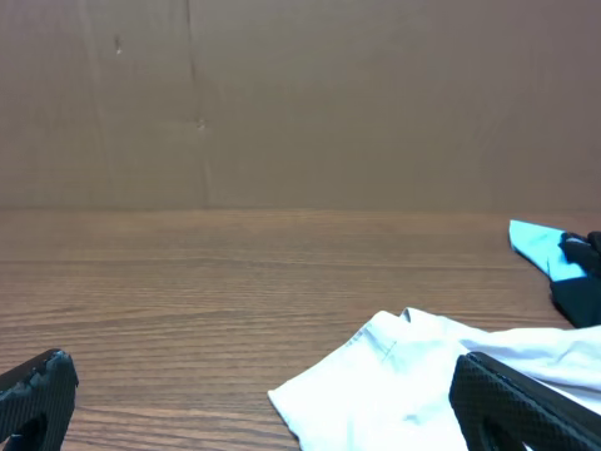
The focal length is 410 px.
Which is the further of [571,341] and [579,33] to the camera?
[579,33]

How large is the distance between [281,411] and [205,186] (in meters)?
0.40

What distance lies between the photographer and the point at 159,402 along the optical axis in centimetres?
30.3

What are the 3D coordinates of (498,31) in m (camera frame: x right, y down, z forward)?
(0.249, -0.245, 0.534)

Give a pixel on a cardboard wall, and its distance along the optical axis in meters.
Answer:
[267, 102], 0.563 meters

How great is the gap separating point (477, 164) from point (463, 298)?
255 millimetres

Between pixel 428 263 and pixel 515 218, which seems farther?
pixel 515 218

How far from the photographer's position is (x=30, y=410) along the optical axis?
0.240ft

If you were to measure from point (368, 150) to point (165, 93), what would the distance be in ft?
0.98

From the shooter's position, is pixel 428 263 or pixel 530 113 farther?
pixel 530 113

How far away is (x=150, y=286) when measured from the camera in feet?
1.45

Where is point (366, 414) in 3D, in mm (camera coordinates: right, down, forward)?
(47, 137, 300)

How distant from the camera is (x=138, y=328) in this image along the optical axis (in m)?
0.38

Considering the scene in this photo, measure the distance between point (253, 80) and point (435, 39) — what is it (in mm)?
240

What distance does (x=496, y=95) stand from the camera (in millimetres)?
570

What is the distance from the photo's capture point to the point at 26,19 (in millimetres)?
502

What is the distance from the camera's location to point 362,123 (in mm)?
580

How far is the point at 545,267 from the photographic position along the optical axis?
48.9 centimetres
